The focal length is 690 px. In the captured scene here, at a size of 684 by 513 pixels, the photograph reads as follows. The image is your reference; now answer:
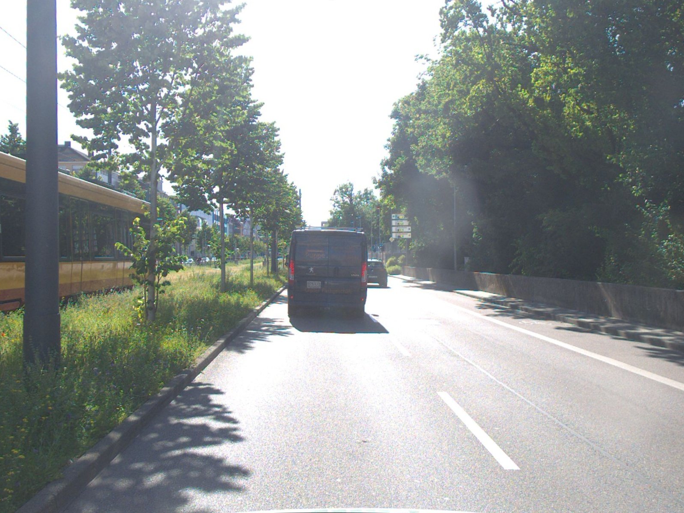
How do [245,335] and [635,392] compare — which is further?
[245,335]

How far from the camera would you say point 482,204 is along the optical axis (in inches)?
1371

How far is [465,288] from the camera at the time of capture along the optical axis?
3309cm

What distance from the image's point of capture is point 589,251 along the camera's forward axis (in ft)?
74.0

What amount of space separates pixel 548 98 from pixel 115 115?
1642cm

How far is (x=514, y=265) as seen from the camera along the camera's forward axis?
3064 cm

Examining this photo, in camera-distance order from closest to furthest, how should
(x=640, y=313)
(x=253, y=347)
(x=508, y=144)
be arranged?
(x=253, y=347), (x=640, y=313), (x=508, y=144)

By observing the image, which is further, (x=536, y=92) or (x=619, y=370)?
(x=536, y=92)

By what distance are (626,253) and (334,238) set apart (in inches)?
343

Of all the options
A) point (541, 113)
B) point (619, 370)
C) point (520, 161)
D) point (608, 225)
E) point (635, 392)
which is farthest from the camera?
point (520, 161)

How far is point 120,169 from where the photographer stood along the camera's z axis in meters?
13.0

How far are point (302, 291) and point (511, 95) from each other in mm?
11340

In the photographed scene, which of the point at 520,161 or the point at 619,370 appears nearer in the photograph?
the point at 619,370

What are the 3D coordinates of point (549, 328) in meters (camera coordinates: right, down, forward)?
(4.73, 1.56, 15.85)

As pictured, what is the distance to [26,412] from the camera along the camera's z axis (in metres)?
5.06

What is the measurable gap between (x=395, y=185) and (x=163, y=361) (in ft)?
130

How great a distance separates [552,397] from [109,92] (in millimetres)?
9236

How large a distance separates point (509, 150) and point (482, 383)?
23.2m

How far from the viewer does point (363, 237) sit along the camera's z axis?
55.6ft

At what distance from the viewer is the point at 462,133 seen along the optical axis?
31748mm

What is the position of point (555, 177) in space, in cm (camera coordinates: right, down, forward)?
(826, -292, 2692)

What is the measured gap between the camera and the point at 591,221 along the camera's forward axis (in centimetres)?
2167

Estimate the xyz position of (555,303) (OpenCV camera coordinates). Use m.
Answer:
(6.73, 1.41, 21.87)
